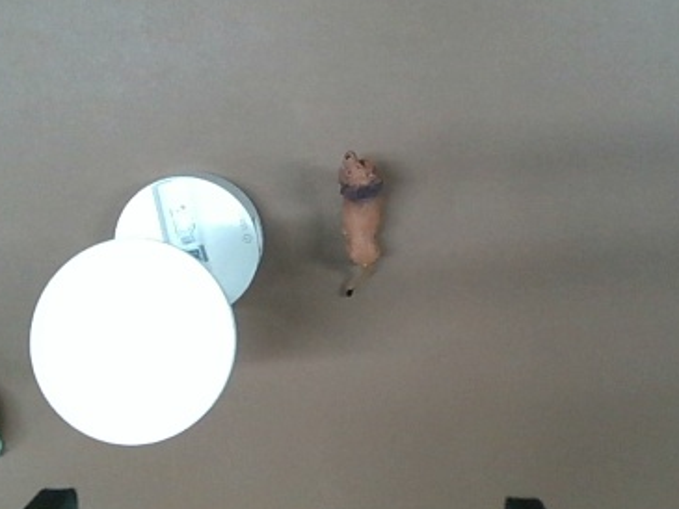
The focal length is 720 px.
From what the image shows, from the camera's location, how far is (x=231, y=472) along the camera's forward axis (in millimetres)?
674

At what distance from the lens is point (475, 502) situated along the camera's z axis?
682 mm

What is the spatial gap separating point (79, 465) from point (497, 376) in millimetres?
398

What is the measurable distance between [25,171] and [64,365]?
0.864ft

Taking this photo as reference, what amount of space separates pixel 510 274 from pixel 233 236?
24.1cm

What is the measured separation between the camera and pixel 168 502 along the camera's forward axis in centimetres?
68.1

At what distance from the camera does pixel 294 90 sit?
0.591 meters

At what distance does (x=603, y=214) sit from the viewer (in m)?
0.616

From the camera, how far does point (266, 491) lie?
2.226 ft

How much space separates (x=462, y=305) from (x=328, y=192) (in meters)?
0.155

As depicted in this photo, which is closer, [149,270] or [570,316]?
[149,270]

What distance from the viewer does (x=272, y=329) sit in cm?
64.1

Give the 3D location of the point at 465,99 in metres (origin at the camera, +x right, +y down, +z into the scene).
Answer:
(0.103, -0.127, 0.593)

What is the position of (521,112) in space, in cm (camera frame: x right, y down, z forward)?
(15.0, -11.7, 59.5)

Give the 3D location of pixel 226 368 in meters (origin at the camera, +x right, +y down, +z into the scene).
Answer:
(-0.064, 0.065, 0.408)

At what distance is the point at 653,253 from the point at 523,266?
113 mm

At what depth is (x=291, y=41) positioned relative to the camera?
1.908ft

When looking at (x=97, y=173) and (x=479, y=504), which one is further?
(x=479, y=504)

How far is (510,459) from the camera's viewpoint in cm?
67.1

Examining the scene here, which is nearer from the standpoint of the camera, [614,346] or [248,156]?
[248,156]

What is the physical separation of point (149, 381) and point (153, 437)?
32 millimetres

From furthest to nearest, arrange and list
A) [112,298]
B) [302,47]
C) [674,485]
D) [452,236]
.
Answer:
[674,485] > [452,236] > [302,47] > [112,298]

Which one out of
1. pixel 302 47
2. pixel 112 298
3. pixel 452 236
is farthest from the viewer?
pixel 452 236
